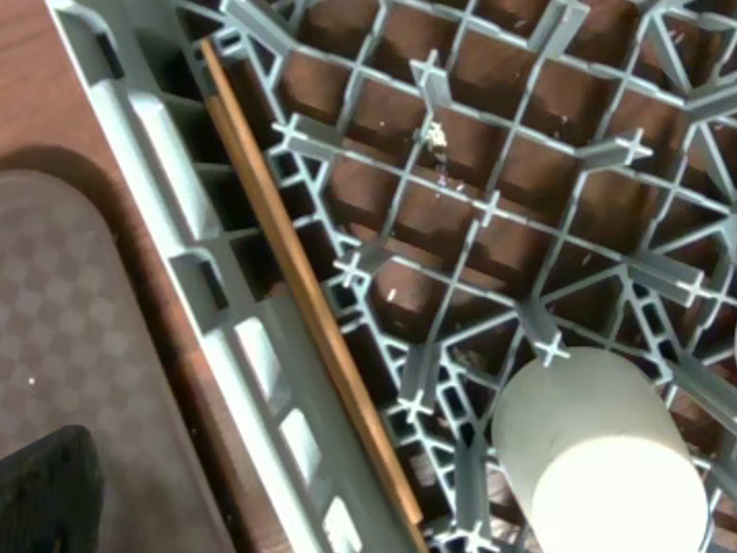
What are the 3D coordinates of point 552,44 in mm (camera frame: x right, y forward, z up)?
(80, 280, 101)

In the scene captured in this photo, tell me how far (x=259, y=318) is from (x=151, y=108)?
0.092m

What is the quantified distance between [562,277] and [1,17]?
310mm

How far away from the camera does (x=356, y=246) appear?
0.319 meters

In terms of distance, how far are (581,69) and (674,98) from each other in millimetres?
44

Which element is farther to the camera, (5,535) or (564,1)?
(564,1)

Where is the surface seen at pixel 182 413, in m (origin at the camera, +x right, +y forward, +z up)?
(-0.093, 0.353, -0.069)

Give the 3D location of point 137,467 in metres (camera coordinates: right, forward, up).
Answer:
(-0.117, 0.358, -0.097)

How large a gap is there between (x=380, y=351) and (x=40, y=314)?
0.583 ft

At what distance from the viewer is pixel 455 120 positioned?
316 mm

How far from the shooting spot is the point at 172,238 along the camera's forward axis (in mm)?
240

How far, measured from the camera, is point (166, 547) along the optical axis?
0.361 m

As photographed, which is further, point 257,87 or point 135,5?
point 257,87

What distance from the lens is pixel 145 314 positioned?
1.151 ft

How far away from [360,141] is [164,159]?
10.2 cm

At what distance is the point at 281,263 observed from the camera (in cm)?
31.3

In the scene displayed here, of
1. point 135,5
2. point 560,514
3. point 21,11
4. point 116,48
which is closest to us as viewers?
point 560,514

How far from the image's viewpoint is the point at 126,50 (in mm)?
263

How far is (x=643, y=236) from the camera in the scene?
301mm

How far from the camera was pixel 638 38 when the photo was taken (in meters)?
0.284

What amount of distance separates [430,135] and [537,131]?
51 mm

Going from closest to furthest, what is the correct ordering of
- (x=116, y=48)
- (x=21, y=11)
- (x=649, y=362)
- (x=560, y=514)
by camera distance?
(x=560, y=514), (x=116, y=48), (x=649, y=362), (x=21, y=11)

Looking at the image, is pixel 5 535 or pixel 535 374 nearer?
pixel 5 535
